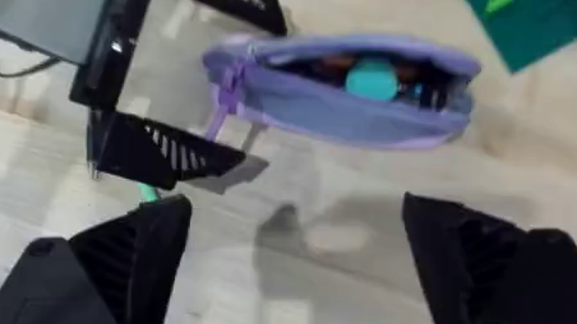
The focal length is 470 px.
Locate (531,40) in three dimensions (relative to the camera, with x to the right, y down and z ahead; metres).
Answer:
(0.215, -0.108, 0.413)

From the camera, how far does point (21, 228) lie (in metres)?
0.433

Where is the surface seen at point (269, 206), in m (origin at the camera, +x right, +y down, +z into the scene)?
(-0.017, 0.040, 0.418)

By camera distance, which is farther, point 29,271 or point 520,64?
point 520,64

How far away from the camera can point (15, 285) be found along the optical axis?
13.0cm

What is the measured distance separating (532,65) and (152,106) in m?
0.346

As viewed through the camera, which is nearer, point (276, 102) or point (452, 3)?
point (276, 102)

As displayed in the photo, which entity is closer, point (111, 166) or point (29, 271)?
point (29, 271)

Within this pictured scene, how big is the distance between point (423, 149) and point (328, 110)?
0.345 feet

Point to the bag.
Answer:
(344, 83)

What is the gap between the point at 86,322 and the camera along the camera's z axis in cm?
11.7

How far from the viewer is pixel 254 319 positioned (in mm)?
408

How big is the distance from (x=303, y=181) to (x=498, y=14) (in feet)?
0.754

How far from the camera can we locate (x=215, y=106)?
1.417 feet

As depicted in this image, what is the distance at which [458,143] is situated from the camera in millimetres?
411

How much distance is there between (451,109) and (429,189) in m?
0.075

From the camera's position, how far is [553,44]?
41.1cm

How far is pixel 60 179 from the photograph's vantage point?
0.436m
